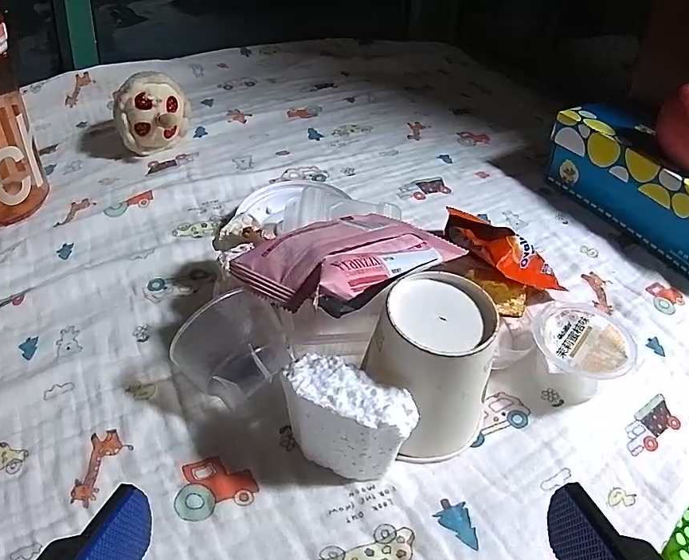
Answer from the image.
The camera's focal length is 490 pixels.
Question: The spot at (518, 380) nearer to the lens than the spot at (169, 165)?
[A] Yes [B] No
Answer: [A] Yes

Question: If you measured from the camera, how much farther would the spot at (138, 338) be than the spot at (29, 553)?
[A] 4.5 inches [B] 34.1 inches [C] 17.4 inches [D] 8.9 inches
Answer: [A] 4.5 inches

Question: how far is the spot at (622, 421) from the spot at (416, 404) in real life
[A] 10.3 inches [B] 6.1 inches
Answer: [B] 6.1 inches

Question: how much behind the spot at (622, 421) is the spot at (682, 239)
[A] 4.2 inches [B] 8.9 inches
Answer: [A] 4.2 inches

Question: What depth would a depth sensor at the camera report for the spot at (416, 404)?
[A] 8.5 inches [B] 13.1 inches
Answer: [A] 8.5 inches

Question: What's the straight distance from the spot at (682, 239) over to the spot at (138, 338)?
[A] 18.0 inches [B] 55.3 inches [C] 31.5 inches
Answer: [A] 18.0 inches

